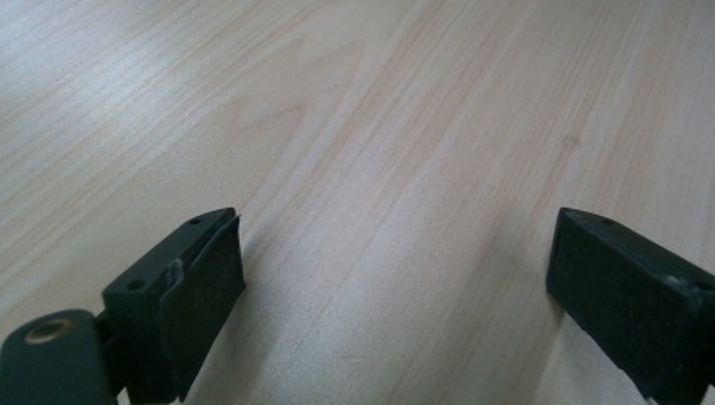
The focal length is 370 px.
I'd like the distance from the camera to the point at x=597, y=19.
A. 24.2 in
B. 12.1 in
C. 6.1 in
C
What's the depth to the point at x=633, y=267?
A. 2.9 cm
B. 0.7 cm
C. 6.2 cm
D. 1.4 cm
C
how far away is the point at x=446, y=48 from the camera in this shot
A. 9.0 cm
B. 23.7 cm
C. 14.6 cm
C
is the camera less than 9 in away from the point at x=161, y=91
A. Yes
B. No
A
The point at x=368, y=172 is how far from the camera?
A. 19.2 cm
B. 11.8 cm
B
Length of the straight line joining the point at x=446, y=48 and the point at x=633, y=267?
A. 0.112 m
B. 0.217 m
A
